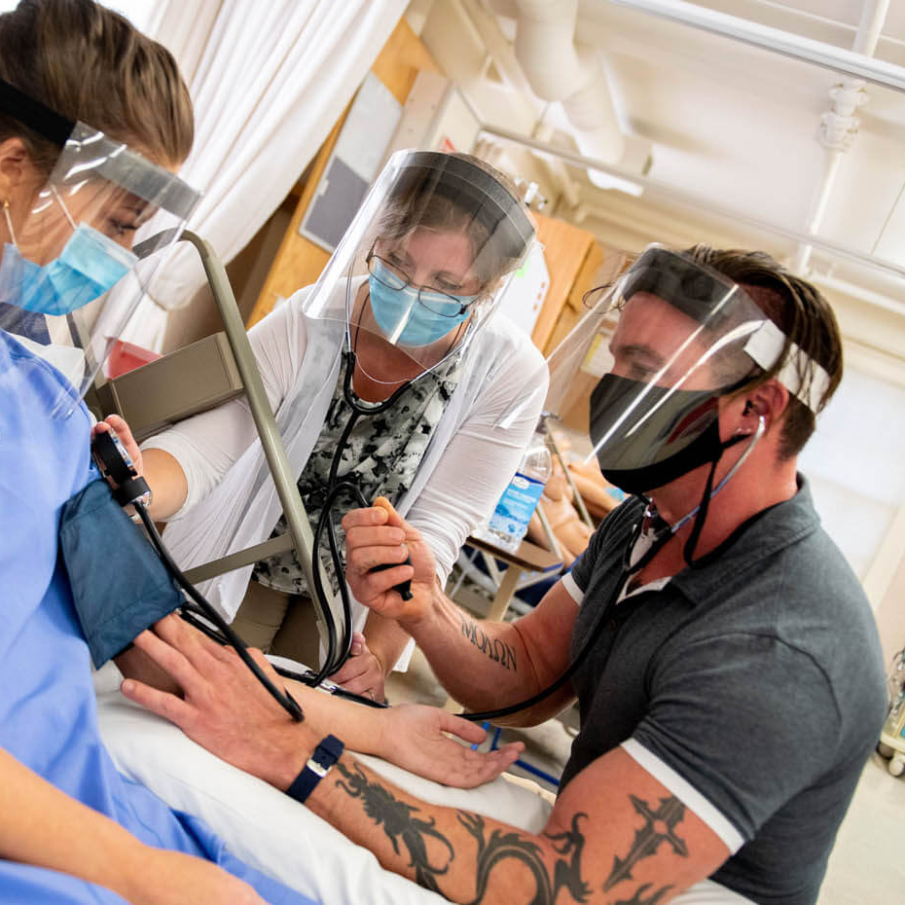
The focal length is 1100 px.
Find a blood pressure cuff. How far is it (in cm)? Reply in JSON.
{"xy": [112, 571], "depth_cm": 90.7}
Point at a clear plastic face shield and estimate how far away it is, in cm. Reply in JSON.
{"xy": [80, 241], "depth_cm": 78.1}
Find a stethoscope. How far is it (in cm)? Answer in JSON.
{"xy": [633, 570], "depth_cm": 103.9}
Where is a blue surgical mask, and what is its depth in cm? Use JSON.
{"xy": [63, 273], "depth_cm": 78.9}
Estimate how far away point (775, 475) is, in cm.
98.8
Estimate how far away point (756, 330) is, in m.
0.963
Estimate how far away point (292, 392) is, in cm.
129.2
